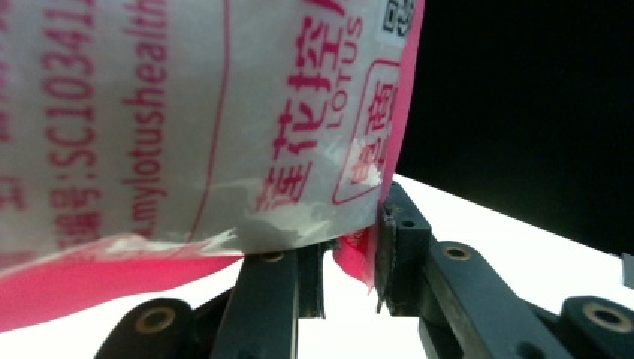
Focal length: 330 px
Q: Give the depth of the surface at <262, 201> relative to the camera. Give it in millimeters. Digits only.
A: 63
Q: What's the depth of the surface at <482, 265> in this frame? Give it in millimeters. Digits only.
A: 68
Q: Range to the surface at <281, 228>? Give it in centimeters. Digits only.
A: 7.0
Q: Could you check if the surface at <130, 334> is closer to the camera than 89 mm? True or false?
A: true
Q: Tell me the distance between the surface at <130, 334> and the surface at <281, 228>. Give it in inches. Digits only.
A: 1.3
